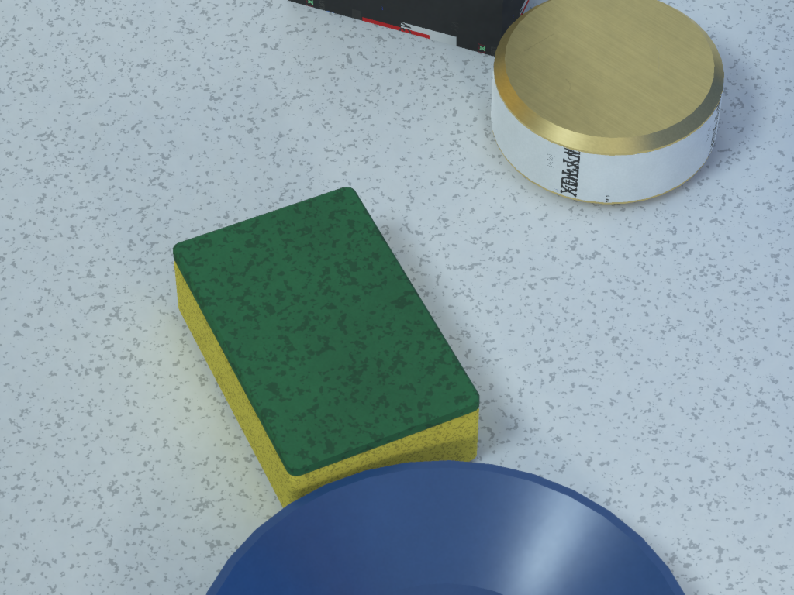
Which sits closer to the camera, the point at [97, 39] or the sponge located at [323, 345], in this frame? Between the point at [97, 39] and the sponge located at [323, 345], the one that comes first in depth is the sponge located at [323, 345].
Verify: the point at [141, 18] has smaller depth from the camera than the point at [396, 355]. no
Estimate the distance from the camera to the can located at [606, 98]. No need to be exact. From where the picture was taken, the can located at [606, 98] is about 894 millimeters away.
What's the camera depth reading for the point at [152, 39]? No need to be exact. The distance from the camera to the point at [152, 39] is 963 millimeters.
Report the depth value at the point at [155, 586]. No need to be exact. The range from the camera to the point at [155, 586] is 801 millimeters.
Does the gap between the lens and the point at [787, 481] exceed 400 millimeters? yes
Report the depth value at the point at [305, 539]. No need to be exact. The point at [305, 539] lies at roughly 791 millimeters from the camera.
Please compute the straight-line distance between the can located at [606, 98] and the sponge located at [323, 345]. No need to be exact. The Euclidean distance from the can located at [606, 98] to the sponge located at [323, 345] measures 152 millimeters.
